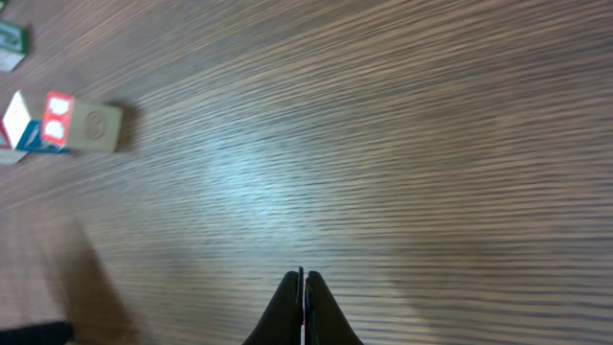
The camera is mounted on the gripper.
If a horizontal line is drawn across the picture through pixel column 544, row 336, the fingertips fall above it.
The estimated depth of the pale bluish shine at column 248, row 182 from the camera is 15 centimetres.
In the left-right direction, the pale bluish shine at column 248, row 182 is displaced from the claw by 3 centimetres left.
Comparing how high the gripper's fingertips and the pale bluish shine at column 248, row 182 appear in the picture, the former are lower.
